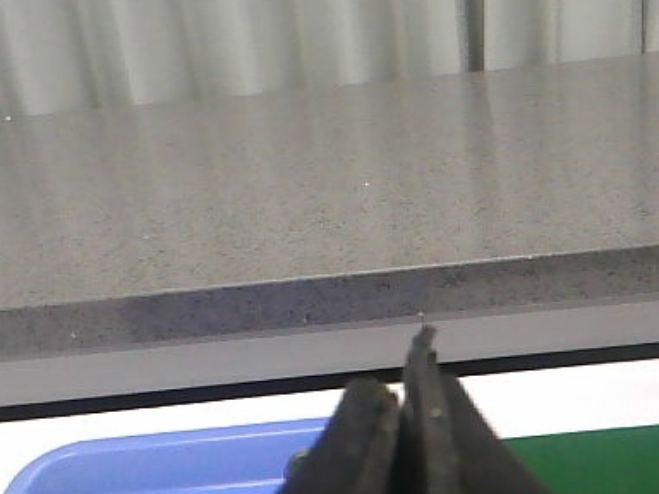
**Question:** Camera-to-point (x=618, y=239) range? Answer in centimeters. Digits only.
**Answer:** 59.8

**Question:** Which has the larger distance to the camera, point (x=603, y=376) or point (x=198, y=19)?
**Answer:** point (x=198, y=19)

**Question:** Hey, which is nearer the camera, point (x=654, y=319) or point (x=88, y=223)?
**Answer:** point (x=654, y=319)

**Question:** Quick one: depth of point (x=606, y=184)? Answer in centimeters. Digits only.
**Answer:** 70.4

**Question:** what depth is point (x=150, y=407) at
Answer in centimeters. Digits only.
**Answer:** 66.8

